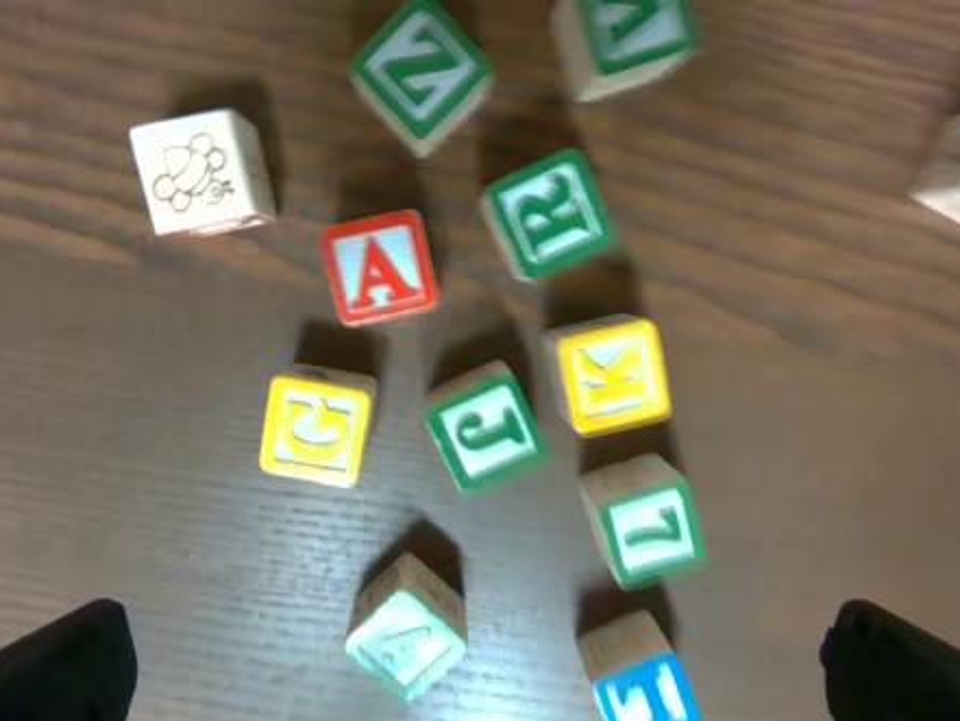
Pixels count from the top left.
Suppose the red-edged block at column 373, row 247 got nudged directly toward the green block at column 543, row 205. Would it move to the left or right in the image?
right
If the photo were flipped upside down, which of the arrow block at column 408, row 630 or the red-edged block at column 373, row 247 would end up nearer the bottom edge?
the red-edged block
